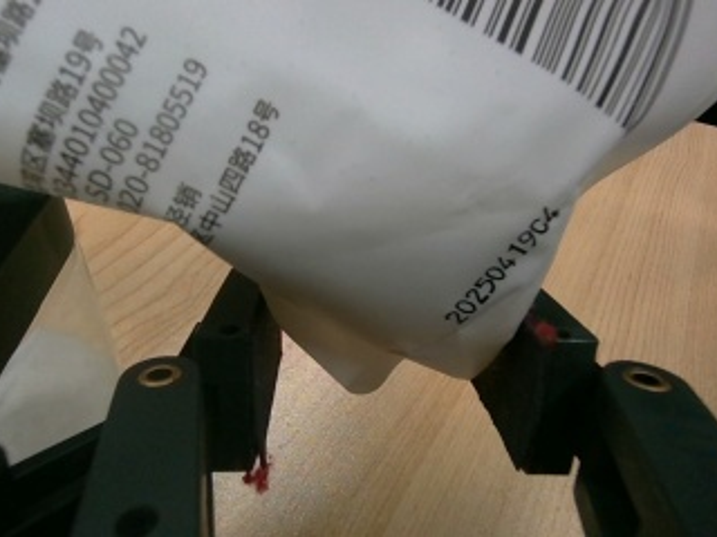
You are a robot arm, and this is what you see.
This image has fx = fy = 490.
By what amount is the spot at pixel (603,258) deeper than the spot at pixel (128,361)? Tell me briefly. Roughly 7.1 cm farther from the camera.
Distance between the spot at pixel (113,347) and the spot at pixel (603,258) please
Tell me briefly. Just about 20.5 cm.
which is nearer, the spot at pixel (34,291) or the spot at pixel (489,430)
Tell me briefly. Going with the spot at pixel (34,291).
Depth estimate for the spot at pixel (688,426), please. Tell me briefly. Around 6.0 cm.
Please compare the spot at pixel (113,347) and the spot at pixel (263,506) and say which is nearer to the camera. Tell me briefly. Going with the spot at pixel (263,506).
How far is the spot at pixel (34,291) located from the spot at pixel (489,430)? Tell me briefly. ~12.7 cm
